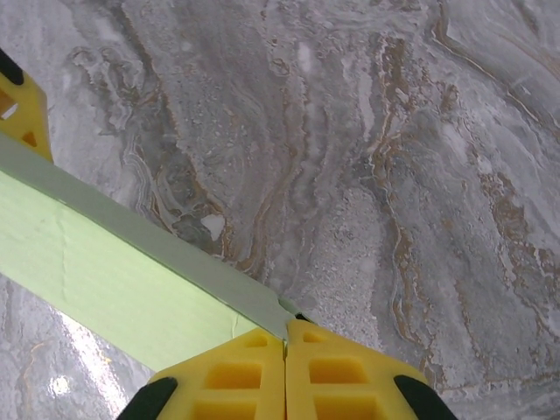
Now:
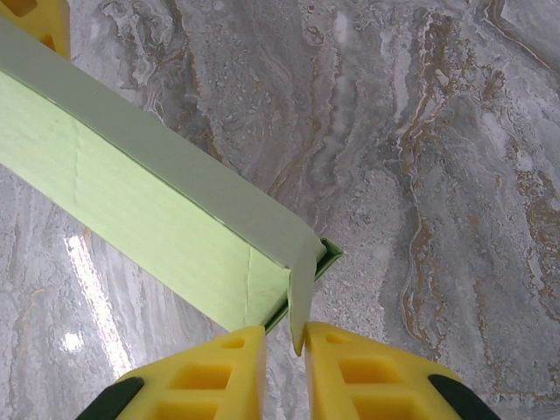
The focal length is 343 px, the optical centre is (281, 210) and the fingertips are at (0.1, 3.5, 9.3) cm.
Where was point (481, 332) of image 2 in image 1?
[467, 328]
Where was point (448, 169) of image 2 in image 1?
[418, 180]
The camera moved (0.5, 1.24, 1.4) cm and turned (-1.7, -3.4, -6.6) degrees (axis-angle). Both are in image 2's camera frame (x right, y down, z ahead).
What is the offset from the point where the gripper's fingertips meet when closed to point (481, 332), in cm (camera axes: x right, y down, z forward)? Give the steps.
In image 1: (467, 328)
Lens distortion: small, but the parallax is too slight for a reliable depth
Depth: about 23.7 cm
Right of the camera: about 14.0 cm
Down from the camera: about 8.6 cm
From the fingertips = (right, down, depth) - fingertips = (14.0, 8.6, 23.7) - (0.1, 3.5, 9.3) = (13.9, 5.1, 14.4) cm
Would closing now pinch that exact spot? no
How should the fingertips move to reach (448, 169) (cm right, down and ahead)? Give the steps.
In image 1: (418, 180)
Lens distortion: small
Corrected for the turn = (418, 180) rotated by (1.7, 3.4, 6.6) degrees = (446, 186)
Parallax in y = 186 - 169 = 17 px
Pixels from centre = 186 - 210 = -24 px
Depth = (focal length * move down - pixels from centre * move ahead) / parallax = (343 * 1.24 - (-24) * 1.4) / 17 = (425.32 - (-33.6)) / 17 = 458.92 / 17 = 27.0 cm
Right of the camera: about 13.3 cm
Down from the camera: about -3.3 cm
From the fingertips = (right, down, depth) - fingertips = (13.3, -3.3, 27.0) - (0.1, 3.5, 9.3) = (13.2, -6.8, 17.7) cm
Would closing now pinch that exact spot? no
